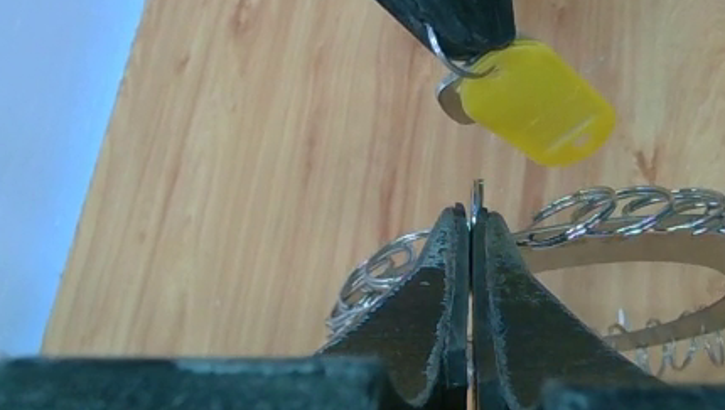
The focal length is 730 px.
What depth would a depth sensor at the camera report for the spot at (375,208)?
0.456 m.

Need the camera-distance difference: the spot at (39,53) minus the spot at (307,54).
0.129 m.

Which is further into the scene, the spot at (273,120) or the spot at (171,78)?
The spot at (171,78).

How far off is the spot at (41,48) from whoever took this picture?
0.670 m.

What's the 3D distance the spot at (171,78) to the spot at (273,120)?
0.150 m.

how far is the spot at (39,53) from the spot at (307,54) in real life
0.270 m.

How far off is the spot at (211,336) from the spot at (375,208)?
0.151 m.

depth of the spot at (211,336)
0.520 m.

